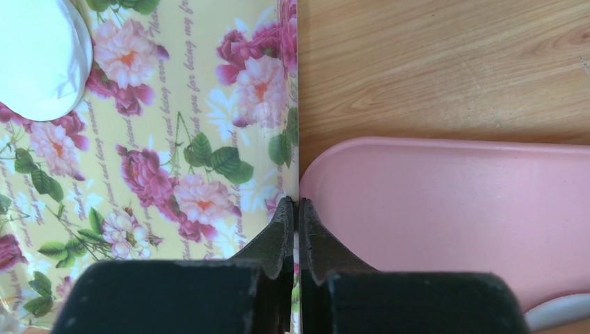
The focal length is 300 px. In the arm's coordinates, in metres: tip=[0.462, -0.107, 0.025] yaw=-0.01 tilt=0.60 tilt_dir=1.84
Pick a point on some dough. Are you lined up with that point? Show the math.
Dough: at (46, 43)
Spot straight below the gripper: (300, 199)
Error right in the picture ≈ -0.119 m
Error up in the picture ≈ 0.074 m
Picture right, in the arm's axes = (cos(yaw), sin(yaw)) = (cos(-0.01), sin(-0.01)) = (1.000, -0.010)
Picture up, in the arm's axes = (-sin(yaw), cos(yaw)) = (0.010, 1.000)
Move = error right × picture right + error up × picture up = -0.119 × (1.000, -0.010) + 0.074 × (0.010, 1.000) = (-0.118, 0.075) m
Goal = tip + move = (0.462, -0.107) + (-0.118, 0.075) = (0.344, -0.032) m
Distance to move = √((-0.118)² + 0.075²) = 0.140 m
Lined up (within 0.02 m)? 0.140 ≥ 0.02, so no
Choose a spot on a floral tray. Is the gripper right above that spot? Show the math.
Floral tray: at (150, 177)
Spot straight below the gripper: (300, 199)
Error right in the picture ≈ -0.082 m
Error up in the picture ≈ 0.007 m
Picture right, in the arm's axes = (cos(yaw), sin(yaw)) = (cos(-0.01), sin(-0.01)) = (1.000, -0.010)
Picture up, in the arm's axes = (-sin(yaw), cos(yaw)) = (0.010, 1.000)
Move = error right × picture right + error up × picture up = -0.082 × (1.000, -0.010) + 0.007 × (0.010, 1.000) = (-0.082, 0.008) m
Goal = tip + move = (0.462, -0.107) + (-0.082, 0.008) = (0.380, -0.099) m
Distance to move = √((-0.082)² + 0.008²) = 0.082 m
Lined up (within 0.02 m)? 0.082 ≥ 0.02, so no
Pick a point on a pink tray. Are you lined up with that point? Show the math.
Pink tray: at (431, 204)
Spot straight below the gripper: (300, 199)
Error right in the picture ≈ 0.065 m
Error up in the picture ≈ 0.002 m
Picture right, in the arm's axes = (cos(yaw), sin(yaw)) = (cos(-0.01), sin(-0.01)) = (1.000, -0.010)
Picture up, in the arm's axes = (-sin(yaw), cos(yaw)) = (0.010, 1.000)
Move = error right × picture right + error up × picture up = 0.065 × (1.000, -0.010) + 0.002 × (0.010, 1.000) = (0.065, 0.001) m
Goal = tip + move = (0.462, -0.107) + (0.065, 0.001) = (0.527, -0.106) m
Distance to move = √(0.065² + 0.001²) = 0.065 m
Lined up (within 0.02 m)? 0.065 ≥ 0.02, so no
